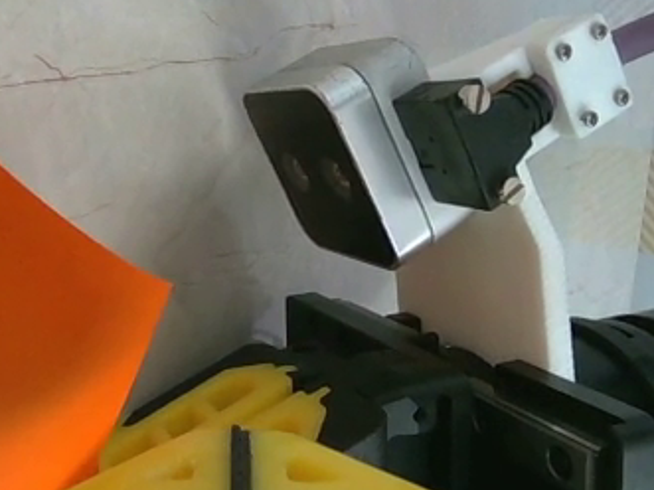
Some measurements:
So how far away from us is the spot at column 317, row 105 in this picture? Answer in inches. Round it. approx. 6 inches
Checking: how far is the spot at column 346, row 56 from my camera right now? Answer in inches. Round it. approx. 6 inches
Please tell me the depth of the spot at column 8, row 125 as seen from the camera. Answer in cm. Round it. approx. 13 centimeters
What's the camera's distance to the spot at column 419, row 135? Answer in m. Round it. approx. 0.14 meters
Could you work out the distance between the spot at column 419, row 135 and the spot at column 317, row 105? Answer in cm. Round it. approx. 2 centimeters
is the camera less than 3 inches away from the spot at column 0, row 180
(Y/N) N
